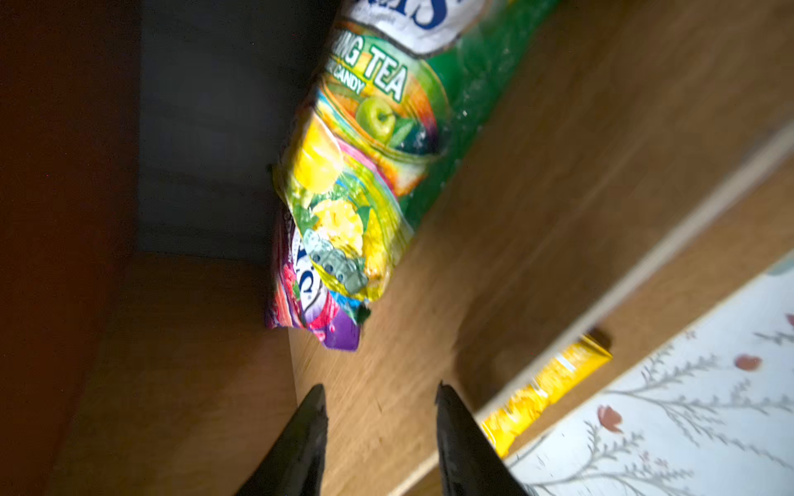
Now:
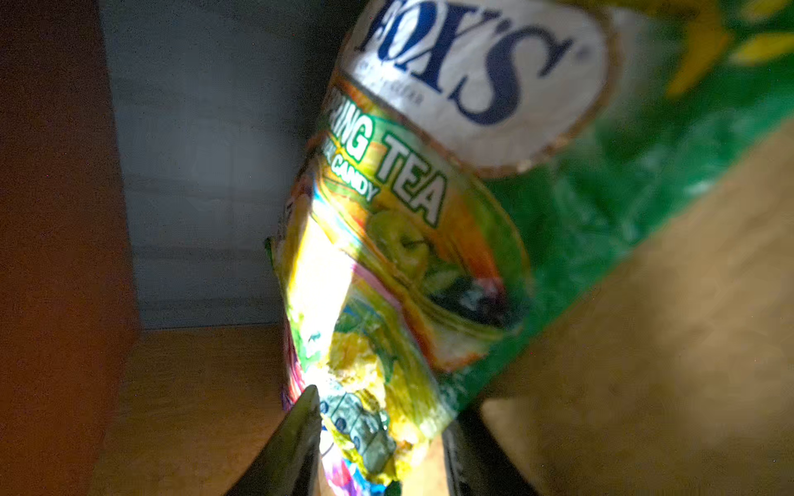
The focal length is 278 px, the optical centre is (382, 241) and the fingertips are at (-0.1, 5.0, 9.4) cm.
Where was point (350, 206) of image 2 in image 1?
[344, 101]
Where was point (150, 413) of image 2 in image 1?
[148, 314]
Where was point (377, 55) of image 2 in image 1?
[367, 2]
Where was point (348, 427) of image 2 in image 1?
[334, 270]
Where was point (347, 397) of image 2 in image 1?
[334, 251]
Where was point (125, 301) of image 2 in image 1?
[131, 216]
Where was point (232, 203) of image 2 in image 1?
[233, 137]
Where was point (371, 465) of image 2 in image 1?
[350, 289]
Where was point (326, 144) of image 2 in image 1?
[329, 63]
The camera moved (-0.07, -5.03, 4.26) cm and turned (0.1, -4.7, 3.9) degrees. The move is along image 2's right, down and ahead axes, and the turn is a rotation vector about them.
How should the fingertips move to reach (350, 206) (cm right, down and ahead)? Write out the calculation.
In image 1: (344, 101)
Lens distortion: small, but non-square pixels can throw off triangulation
Depth by eye ≈ 8.6 cm
Right of the camera = (x - centre x) · depth / focal length = (350 - 382) · 8.6 / 278 = -1.0 cm
Down from the camera = (y - centre y) · depth / focal length = (206 - 241) · 8.6 / 278 = -1.1 cm
Offset = (right, down, depth) - fingertips = (-1.0, -1.1, 8.6) - (-0.1, 5.0, 9.4) = (-0.9, -6.1, -0.8) cm
If I closed now, would that point be between the fingertips? no
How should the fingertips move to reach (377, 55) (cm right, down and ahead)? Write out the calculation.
In image 1: (367, 2)
Lens distortion: small, but non-square pixels can throw off triangulation
Depth by eye ≈ 7.9 cm
Right of the camera ≈ -0.1 cm
Down from the camera ≈ -5.0 cm
Offset = (right, down, depth) - fingertips = (-0.1, -5.0, 7.9) - (-0.1, 5.0, 9.4) = (0.0, -10.0, -1.5) cm
If I closed now, would that point be between the fingertips? no
